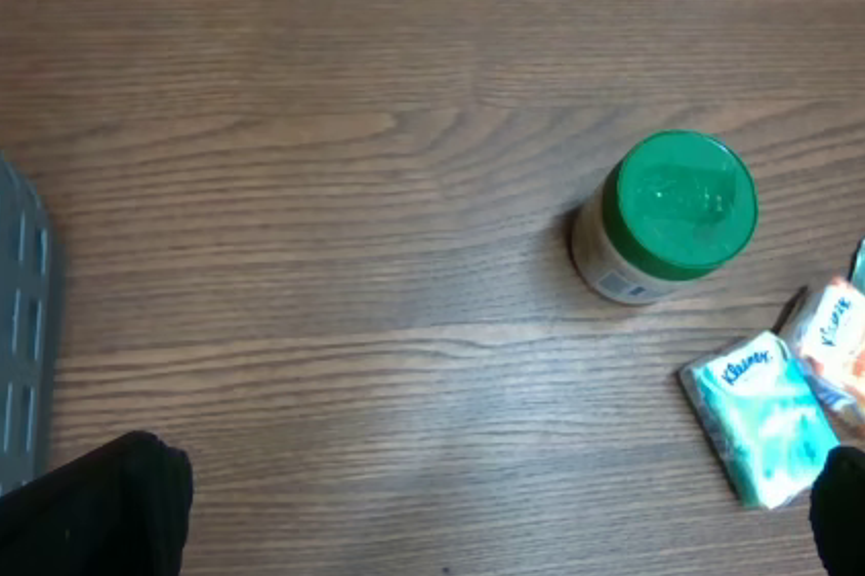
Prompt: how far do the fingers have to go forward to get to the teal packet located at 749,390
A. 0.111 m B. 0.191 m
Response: B

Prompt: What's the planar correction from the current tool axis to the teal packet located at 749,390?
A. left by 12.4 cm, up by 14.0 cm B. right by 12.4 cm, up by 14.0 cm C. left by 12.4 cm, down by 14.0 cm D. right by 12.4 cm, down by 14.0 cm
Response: D

